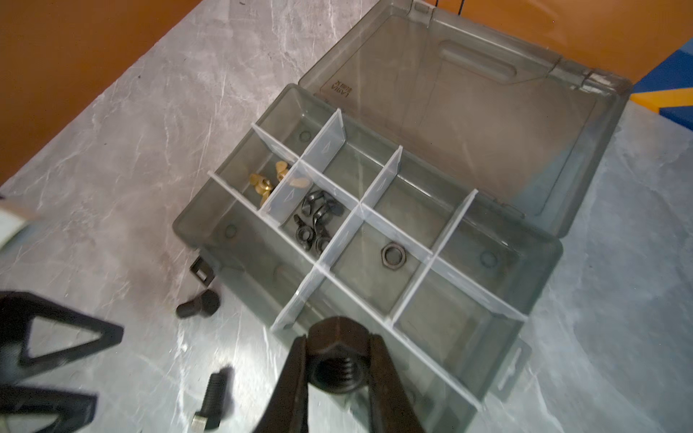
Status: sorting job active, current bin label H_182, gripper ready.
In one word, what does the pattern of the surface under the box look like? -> Marble
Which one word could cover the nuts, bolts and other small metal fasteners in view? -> Hardware
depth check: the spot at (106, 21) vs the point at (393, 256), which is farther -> the spot at (106, 21)
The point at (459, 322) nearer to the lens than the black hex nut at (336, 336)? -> no
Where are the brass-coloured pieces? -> They are in a compartment of the clear grey plastic box.
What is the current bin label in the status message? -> H_182
